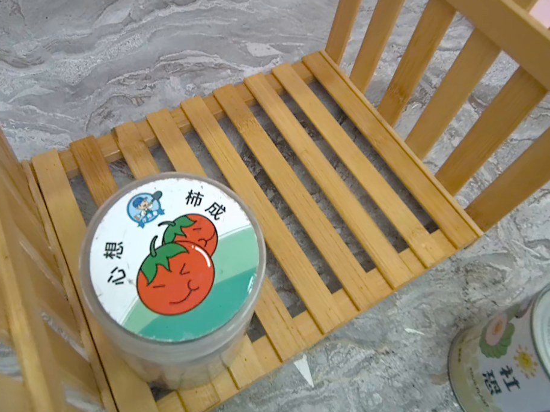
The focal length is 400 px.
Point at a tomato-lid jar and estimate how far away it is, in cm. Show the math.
Pixel: (173, 256)
Opposite edges: (82, 248), (254, 305)
Apparent size = sqrt((254 - 82)**2 + (305 - 248)**2) = 181 px
Real size ~ 7.8 cm
Distance = focal length * real size / apparent size = 400 * 7.8 / 181 = 17.2 cm
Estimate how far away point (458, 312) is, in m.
0.291
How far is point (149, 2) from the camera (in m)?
0.423
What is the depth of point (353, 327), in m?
0.279
